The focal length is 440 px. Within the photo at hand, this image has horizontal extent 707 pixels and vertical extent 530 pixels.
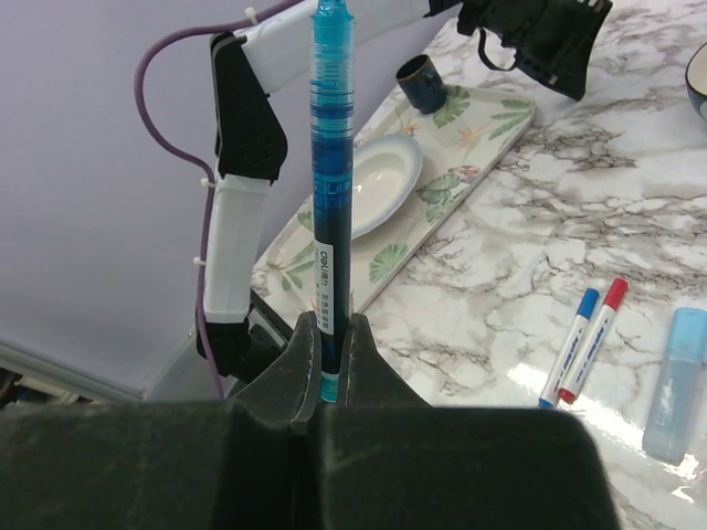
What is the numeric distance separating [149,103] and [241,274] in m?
0.390

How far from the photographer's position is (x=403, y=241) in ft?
2.003

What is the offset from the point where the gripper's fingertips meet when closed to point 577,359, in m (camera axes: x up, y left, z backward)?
(-0.062, -0.201, -0.231)

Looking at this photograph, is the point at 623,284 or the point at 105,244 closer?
the point at 623,284

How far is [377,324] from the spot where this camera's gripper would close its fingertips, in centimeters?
41.9

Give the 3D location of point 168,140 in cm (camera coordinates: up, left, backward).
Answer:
(21.7, 32.2, -73.8)

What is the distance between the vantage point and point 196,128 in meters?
0.755

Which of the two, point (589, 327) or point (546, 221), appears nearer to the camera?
point (589, 327)

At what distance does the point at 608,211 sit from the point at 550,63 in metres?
0.184

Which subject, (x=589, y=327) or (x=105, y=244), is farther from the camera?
(x=105, y=244)

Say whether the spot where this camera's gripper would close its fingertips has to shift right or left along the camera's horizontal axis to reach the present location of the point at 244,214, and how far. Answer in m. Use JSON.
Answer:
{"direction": "left", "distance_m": 0.119}

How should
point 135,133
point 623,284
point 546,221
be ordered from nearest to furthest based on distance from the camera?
1. point 623,284
2. point 546,221
3. point 135,133

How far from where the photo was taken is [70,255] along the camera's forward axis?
0.712m

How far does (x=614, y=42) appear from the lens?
57.8 cm

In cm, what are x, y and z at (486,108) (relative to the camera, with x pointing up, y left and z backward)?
(24.4, -20.0, -66.2)

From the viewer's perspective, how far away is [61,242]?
27.55 inches

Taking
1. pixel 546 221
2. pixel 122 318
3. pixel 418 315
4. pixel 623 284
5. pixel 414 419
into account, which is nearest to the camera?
pixel 414 419

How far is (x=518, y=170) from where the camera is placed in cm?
55.8

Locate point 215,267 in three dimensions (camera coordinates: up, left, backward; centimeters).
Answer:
(0.0, 16.3, -50.2)

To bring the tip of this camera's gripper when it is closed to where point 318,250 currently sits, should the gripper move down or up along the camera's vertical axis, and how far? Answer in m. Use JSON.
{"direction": "up", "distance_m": 0.024}

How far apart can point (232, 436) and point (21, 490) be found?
1.5cm

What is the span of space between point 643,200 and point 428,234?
246mm

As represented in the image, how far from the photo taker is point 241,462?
4.1 centimetres

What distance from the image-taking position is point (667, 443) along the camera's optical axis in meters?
0.307

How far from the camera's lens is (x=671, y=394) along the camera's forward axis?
0.317 metres

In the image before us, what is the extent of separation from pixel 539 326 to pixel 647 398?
11.1cm

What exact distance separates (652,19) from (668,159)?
25.6cm
